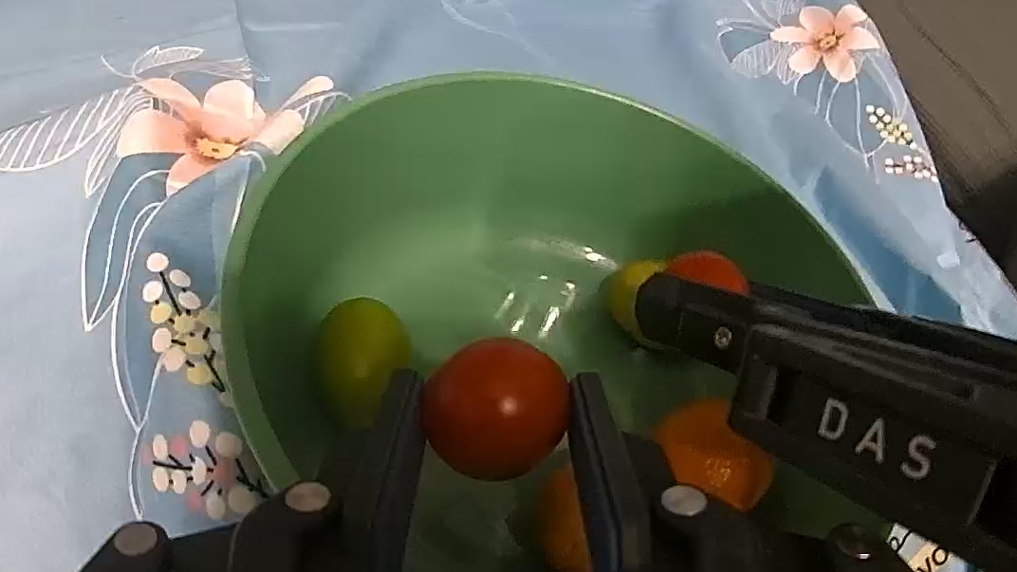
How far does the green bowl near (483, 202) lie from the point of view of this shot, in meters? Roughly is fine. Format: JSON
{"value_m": 0.24}

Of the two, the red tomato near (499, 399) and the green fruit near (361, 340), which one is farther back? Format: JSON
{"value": "green fruit"}

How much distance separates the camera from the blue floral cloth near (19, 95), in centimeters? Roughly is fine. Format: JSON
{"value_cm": 23}

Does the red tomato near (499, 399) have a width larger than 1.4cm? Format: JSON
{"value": true}

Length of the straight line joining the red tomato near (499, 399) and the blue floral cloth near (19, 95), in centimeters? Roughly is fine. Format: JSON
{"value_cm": 32}

